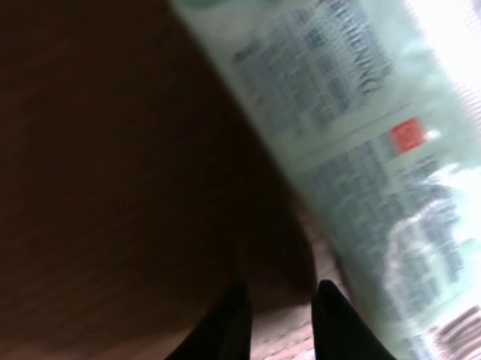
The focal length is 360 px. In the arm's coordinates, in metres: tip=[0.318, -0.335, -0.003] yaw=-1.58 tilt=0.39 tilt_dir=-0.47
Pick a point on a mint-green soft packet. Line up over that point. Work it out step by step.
Mint-green soft packet: pixel (390, 104)
Going straight down, the gripper lands at: (274, 298)
Error right in the image ~ 0.018 m
Error up in the image ~ 0.050 m
Image right, in the arm's axes = (cos(yaw), sin(yaw)) = (cos(-1.58), sin(-1.58)) = (-0.009, -1.000)
Image up, in the arm's axes = (-sin(yaw), cos(yaw)) = (1.000, -0.009)
Move = error right * image right + error up * image up = 0.018 * (-0.009, -1.000) + 0.050 * (1.000, -0.009) = (0.050, -0.018) m
New position = tip + move = (0.318, -0.335) + (0.050, -0.018) = (0.368, -0.353) m
Distance to move = sqrt(0.050**2 + (-0.018)**2) = 0.053 m
Lined up already (within 0.02 m)? 0.053 >= 0.02, so no
